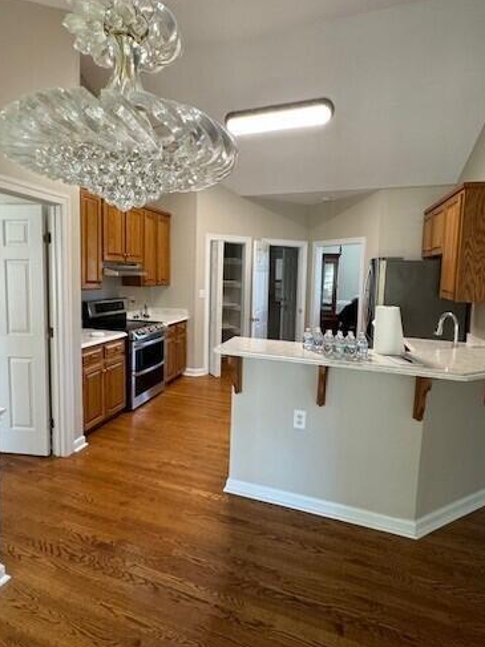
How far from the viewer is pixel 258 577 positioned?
202 cm

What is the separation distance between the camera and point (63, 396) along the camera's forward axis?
3.00 m

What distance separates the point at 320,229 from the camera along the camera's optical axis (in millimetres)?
6198

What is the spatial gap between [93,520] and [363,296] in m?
4.11

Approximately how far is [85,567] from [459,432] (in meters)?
2.27

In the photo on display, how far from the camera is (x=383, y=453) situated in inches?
95.0

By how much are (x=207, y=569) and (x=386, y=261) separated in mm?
3441

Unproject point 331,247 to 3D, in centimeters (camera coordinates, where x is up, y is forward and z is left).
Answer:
(131, 665, -150)

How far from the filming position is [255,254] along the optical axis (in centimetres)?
577

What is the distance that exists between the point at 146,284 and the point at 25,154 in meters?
3.53

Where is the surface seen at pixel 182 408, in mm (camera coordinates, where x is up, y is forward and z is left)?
(-915, 4275, 666)

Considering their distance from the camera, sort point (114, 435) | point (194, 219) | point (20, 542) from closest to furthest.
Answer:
point (20, 542), point (114, 435), point (194, 219)

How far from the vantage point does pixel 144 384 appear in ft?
14.2

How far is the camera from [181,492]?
2.71 meters

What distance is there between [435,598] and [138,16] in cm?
273

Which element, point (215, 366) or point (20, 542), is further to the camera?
point (215, 366)

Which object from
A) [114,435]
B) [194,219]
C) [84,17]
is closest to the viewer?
[84,17]

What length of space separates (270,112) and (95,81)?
75.3 inches

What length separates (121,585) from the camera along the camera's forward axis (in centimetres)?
191

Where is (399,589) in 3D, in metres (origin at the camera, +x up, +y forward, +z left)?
(-1.27, 2.00, -0.75)

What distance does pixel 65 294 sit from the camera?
290cm

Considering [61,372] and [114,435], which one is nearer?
[61,372]

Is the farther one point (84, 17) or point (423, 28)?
point (423, 28)
